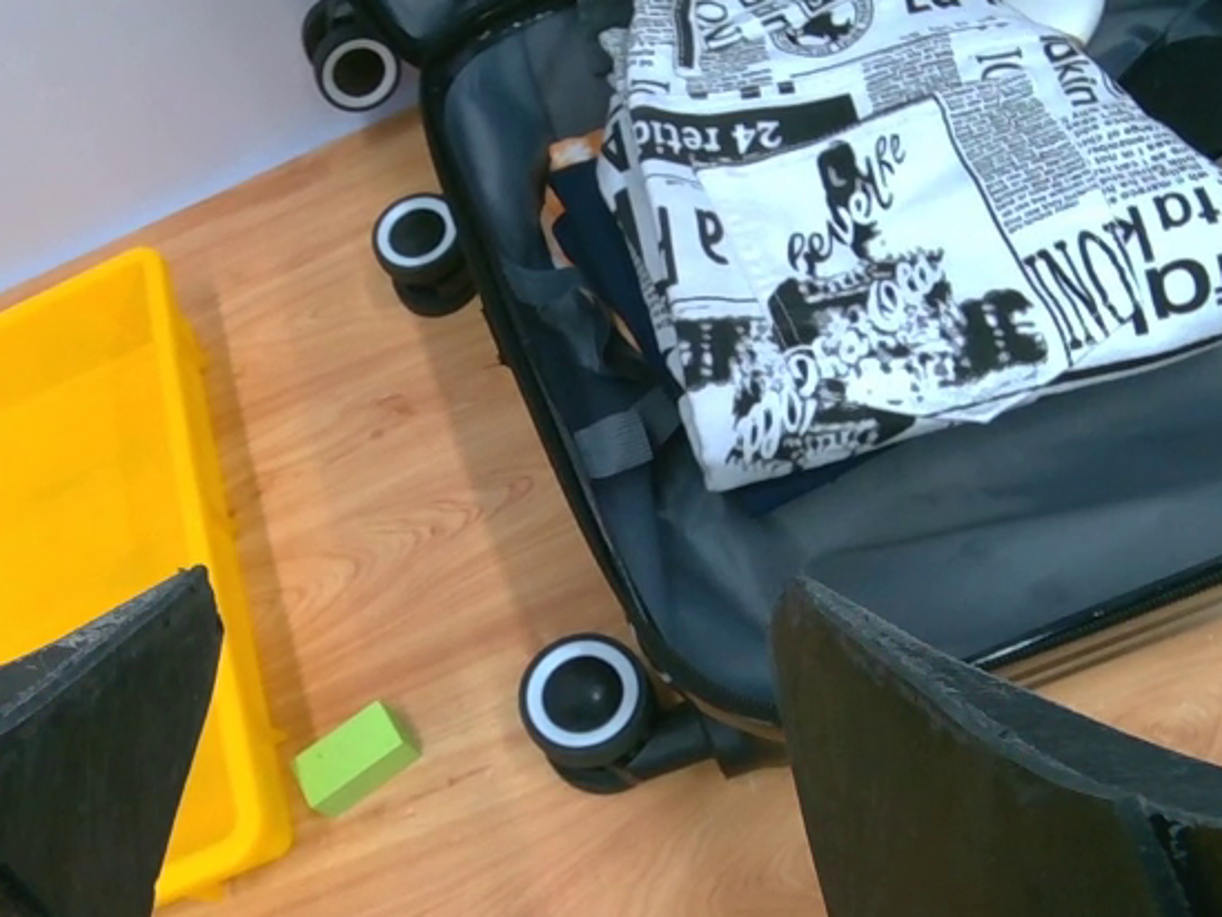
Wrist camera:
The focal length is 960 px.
Query: Turn this picture upside down. Is the black wheel at pixel (584, 702) then on the right or left of the green block at pixel (357, 757)?
Result: Left.
Query: Which horizontal direction in the image must a gripper holding the green block at pixel (357, 757) go to deliver it to the black wheel at pixel (584, 702), right or left?
Result: Right.
